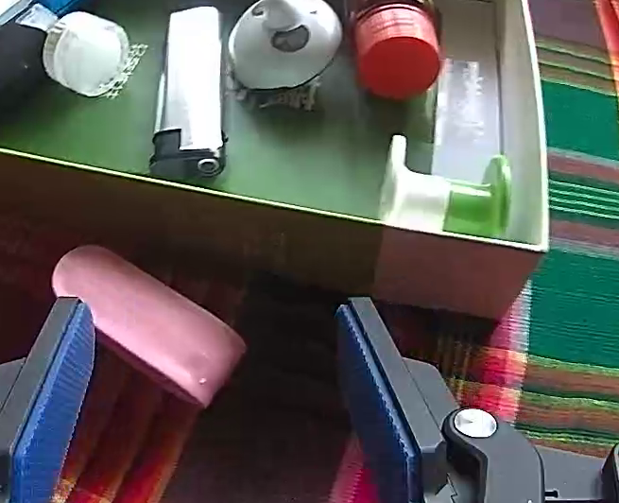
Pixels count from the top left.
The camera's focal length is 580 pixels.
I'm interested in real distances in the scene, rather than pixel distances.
how far away is point <268, 9> from point <574, 35>
=> About 5.2 inches.
how far away is point <32, 175> from point <185, 260>
=> About 1.9 inches.
how far away is point <301, 403> from point <155, 310>
=> About 1.7 inches.
Please determine whether point <574, 35> is closer to the camera than point <301, 403>.
=> No.
I'm trying to tell which is farther from the camera, point <268, 9> or point <141, 223>.
=> Point <268, 9>.
